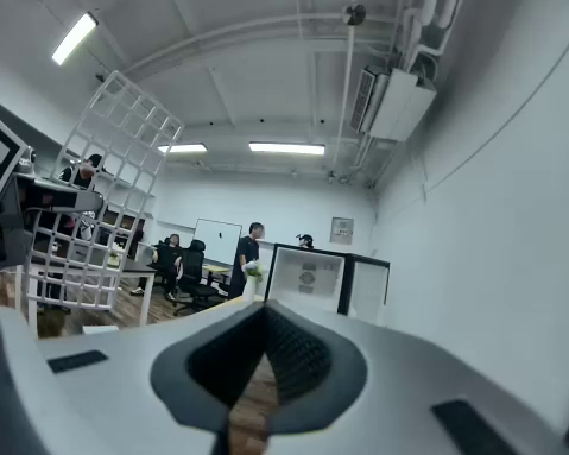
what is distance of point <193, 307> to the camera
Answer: about 2.63 m
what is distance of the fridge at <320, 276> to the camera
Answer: about 1.18 m
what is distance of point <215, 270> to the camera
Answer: about 3.16 m
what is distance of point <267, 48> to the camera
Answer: about 1.50 m
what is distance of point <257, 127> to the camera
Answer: about 3.03 m
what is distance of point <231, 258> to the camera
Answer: about 3.80 m
